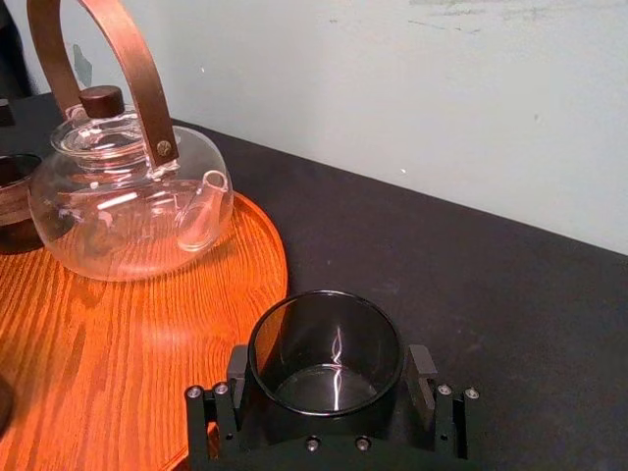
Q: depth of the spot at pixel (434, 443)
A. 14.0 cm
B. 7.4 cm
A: A.
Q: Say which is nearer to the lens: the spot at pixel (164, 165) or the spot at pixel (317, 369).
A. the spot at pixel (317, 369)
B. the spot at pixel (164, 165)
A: A.
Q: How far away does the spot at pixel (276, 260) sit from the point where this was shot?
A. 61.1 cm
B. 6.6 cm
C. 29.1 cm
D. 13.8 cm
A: C.
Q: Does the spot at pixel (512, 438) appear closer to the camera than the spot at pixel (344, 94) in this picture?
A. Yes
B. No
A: A.
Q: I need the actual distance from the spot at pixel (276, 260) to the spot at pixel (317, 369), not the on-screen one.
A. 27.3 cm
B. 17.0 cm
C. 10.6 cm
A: C.
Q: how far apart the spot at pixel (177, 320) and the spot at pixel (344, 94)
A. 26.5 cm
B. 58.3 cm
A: A.
